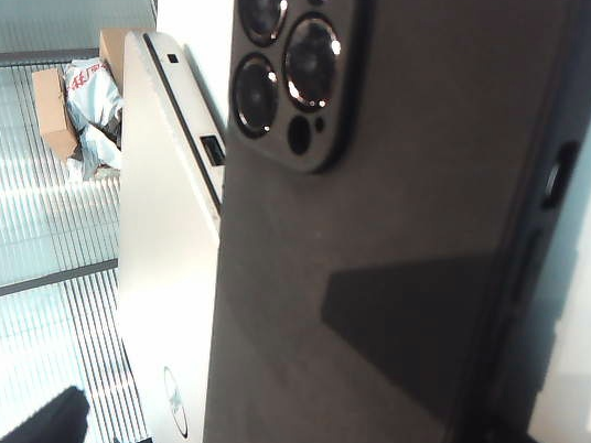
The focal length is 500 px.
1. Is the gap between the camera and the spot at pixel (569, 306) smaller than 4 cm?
nope
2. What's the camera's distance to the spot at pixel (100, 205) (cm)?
The spot at pixel (100, 205) sits about 220.6 cm away.
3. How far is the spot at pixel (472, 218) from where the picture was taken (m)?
Somewhere near 0.072 m.
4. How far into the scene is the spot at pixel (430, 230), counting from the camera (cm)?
7.9 cm.
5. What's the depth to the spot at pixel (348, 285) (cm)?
Looks like 9.7 cm.
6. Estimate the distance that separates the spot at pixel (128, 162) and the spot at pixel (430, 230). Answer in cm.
I get 20.6 cm.
